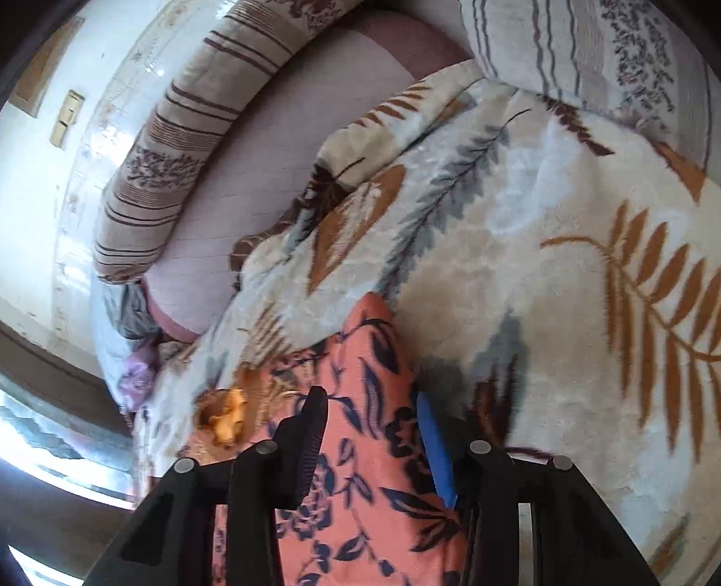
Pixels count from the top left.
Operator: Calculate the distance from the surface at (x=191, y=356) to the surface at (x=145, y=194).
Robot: About 345 mm
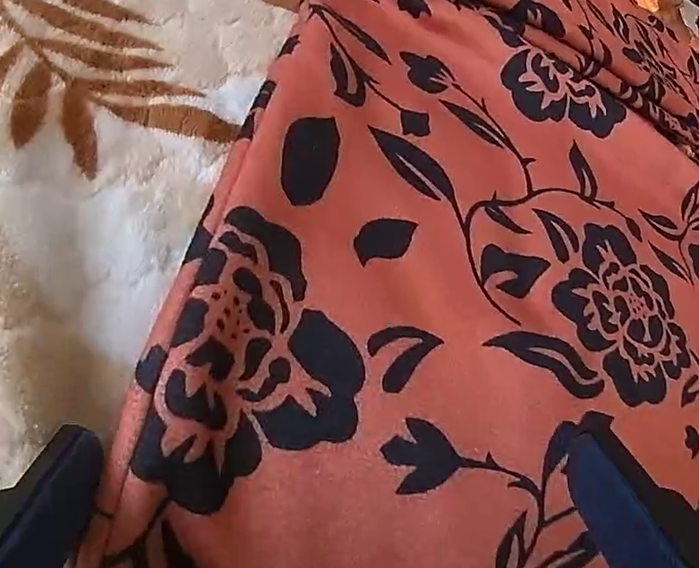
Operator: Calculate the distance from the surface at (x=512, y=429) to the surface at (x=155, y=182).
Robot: About 116 mm
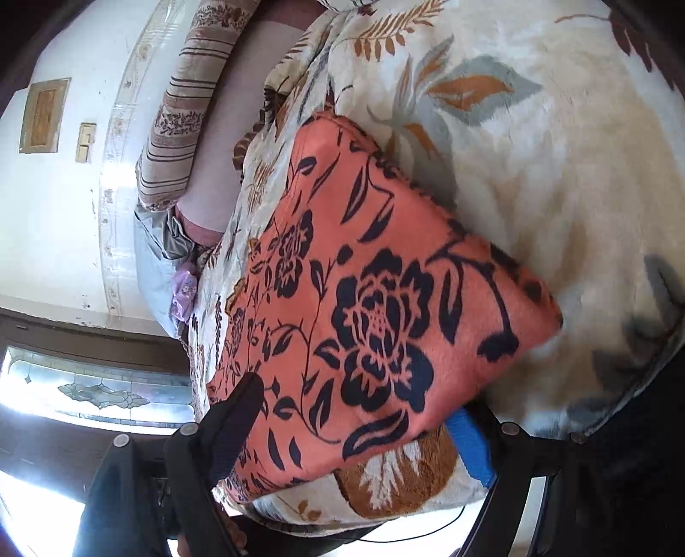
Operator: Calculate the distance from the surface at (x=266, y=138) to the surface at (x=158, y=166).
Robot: About 289 mm
